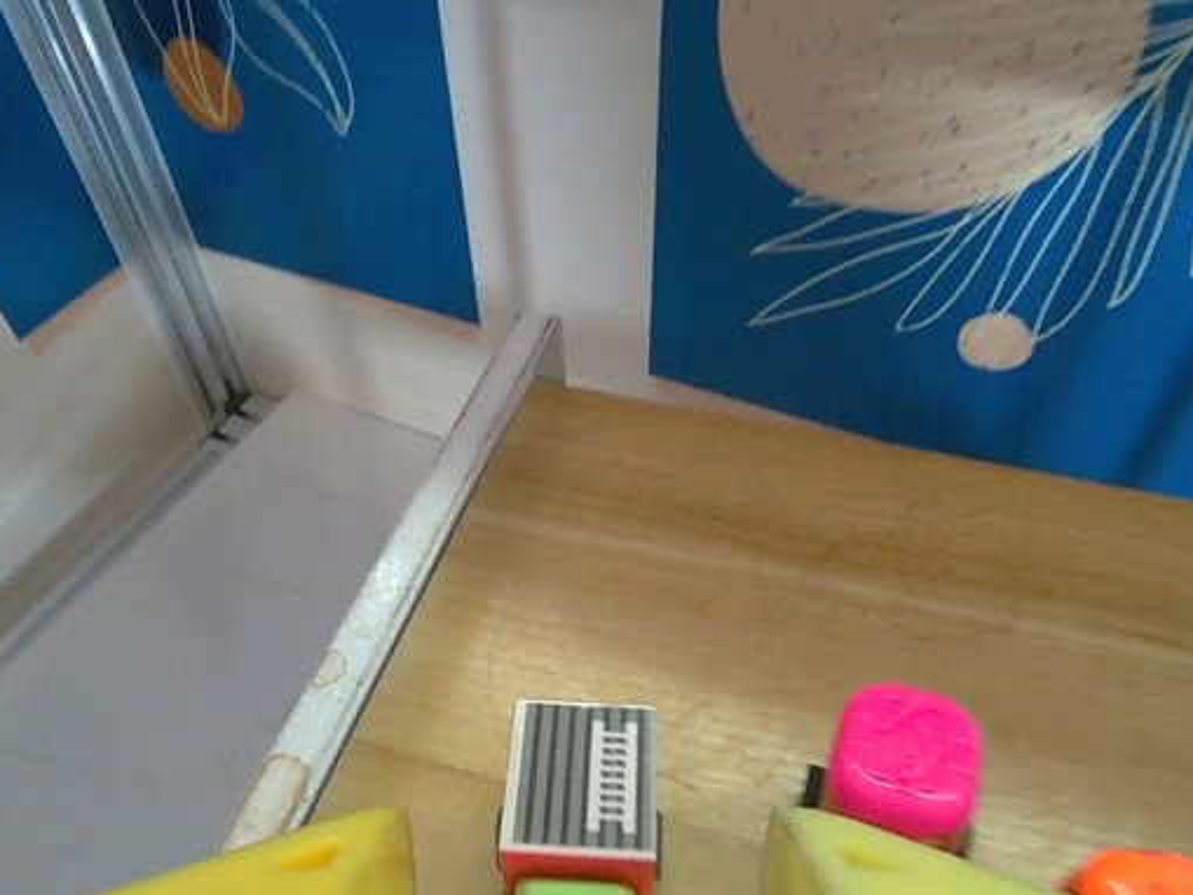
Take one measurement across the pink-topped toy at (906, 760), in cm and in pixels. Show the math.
True size ≈ 2.5 cm
Edge pixels: (836, 738), (979, 783)
Size in pixels = √((979 − 836)² + (783 − 738)²) = 150 px
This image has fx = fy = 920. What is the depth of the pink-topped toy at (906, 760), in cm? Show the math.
Depth = focal length × true size / size in pixels = 920 × 2.5 / 150 = 15.3 cm
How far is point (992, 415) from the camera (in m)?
0.496
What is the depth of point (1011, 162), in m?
0.401
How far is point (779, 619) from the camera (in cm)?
22.1
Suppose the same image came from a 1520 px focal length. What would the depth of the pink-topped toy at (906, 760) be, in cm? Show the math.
Depth = focal length × true size / size in pixels = 1520 × 2.5 / 150 = 25.3 cm
